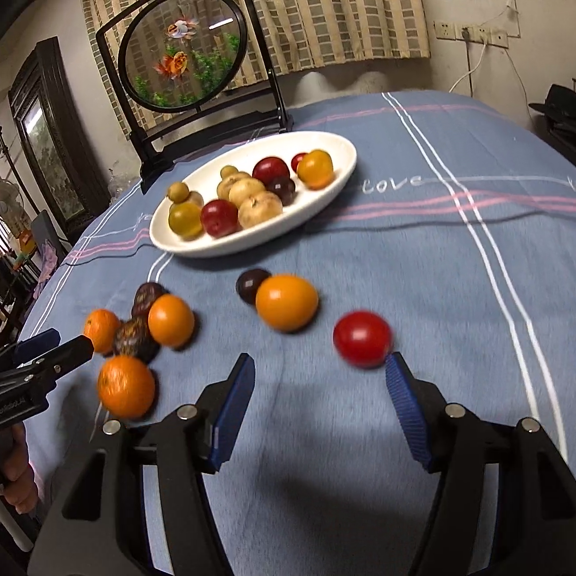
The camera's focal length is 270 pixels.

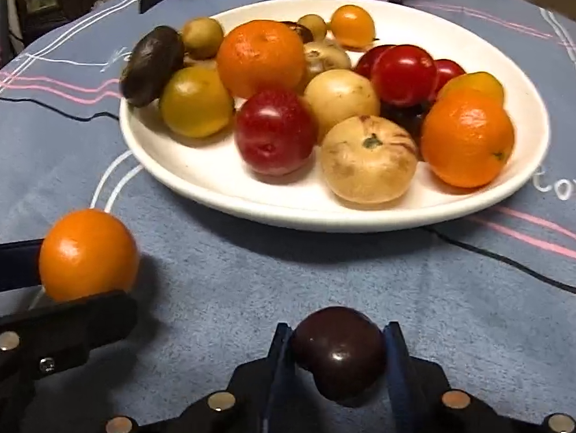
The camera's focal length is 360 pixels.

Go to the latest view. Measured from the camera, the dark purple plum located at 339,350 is 104 mm away.
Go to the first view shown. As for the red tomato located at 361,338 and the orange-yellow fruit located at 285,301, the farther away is the orange-yellow fruit.
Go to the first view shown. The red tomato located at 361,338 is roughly 32 mm across.
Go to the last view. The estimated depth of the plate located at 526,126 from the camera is 176 mm.
